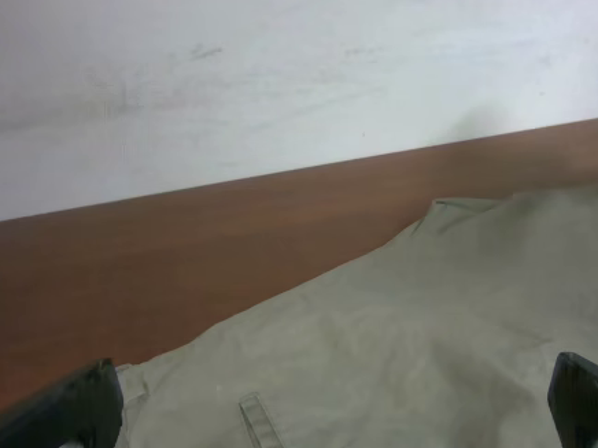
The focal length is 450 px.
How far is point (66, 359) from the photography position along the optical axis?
376 millimetres

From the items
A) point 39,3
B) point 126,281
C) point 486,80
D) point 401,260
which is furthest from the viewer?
point 486,80

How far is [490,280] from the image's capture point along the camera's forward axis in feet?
1.21

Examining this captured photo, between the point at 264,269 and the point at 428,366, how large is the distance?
0.19 metres

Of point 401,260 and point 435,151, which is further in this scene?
point 435,151

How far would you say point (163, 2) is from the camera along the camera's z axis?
52.4 cm

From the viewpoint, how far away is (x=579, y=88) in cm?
60.2

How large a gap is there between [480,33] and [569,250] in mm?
326

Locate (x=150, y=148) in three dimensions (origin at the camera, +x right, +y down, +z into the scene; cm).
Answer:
(-19.4, -9.9, 60.5)

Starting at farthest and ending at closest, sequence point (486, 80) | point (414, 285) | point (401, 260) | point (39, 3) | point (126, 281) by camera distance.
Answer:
point (486, 80) > point (39, 3) > point (126, 281) > point (401, 260) > point (414, 285)

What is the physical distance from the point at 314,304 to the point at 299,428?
4.58 inches

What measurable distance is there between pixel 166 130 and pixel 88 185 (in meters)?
0.13

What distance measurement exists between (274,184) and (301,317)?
26.7cm

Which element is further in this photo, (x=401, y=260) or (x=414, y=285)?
(x=401, y=260)

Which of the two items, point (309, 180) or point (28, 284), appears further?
point (309, 180)

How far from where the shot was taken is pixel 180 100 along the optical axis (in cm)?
57.8

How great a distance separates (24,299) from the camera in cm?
46.4

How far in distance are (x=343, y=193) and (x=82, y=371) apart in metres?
0.47

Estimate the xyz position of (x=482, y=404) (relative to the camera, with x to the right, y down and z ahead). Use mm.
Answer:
(115, 114, 269)

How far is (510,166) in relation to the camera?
1.771ft

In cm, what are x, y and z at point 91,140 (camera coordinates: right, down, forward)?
(-26.5, -10.8, 59.6)

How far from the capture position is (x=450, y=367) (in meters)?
0.30

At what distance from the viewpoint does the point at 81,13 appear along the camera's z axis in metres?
0.53
